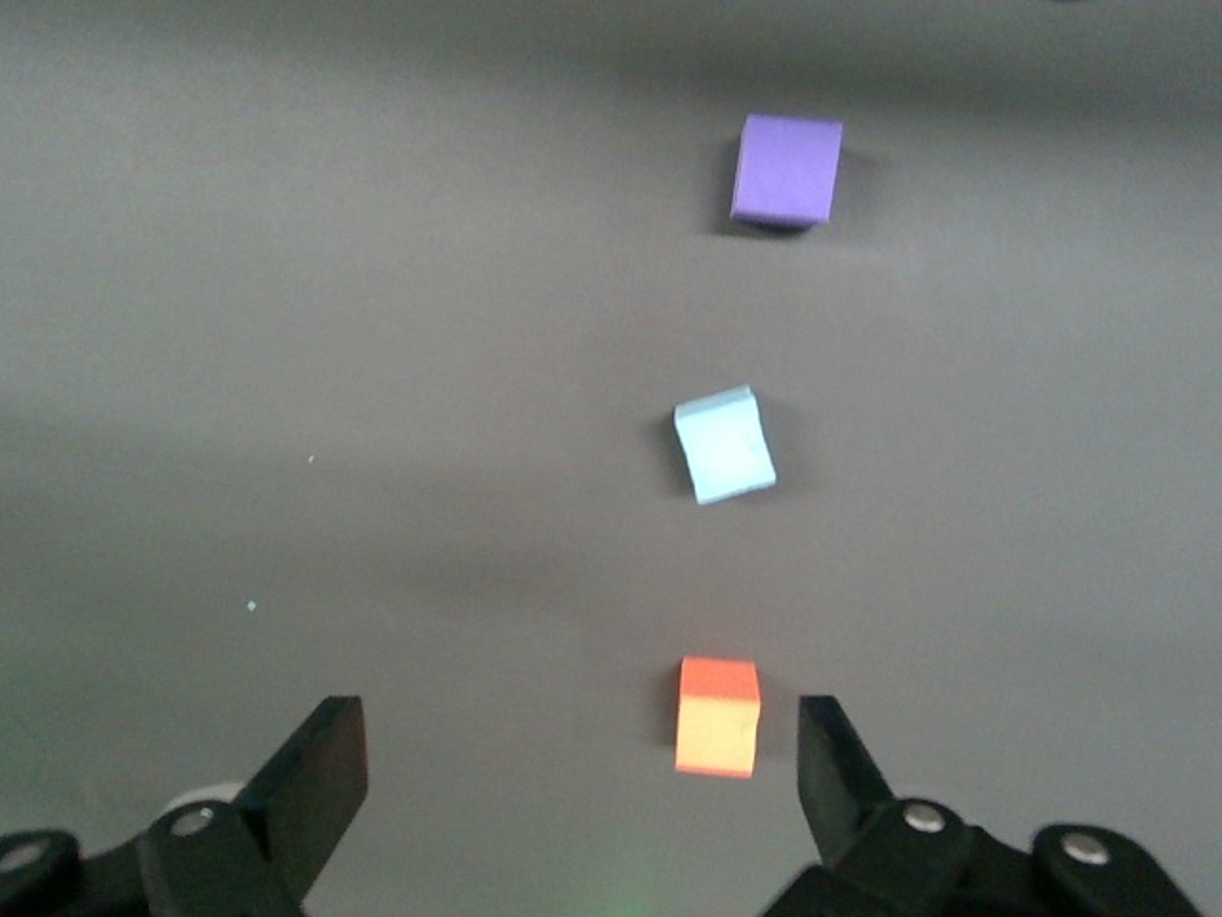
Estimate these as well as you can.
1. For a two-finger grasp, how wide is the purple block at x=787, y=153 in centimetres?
The purple block at x=787, y=153: about 6.4 cm.
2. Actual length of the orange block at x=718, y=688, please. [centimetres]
About 8.8 cm.
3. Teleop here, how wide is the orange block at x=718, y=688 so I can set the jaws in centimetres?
I'd say 6.0 cm.
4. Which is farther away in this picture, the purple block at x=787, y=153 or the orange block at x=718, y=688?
The orange block is the more distant one.
